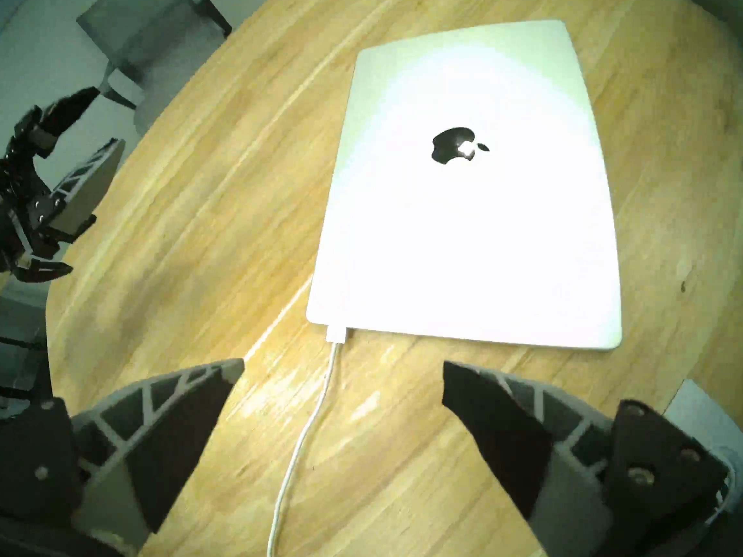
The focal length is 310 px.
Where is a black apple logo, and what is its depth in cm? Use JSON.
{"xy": [452, 144], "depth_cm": 25.1}
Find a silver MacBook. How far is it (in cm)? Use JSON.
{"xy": [469, 226], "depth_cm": 22.5}
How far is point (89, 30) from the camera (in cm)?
102.3
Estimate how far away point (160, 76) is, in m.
1.307
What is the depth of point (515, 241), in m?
0.209
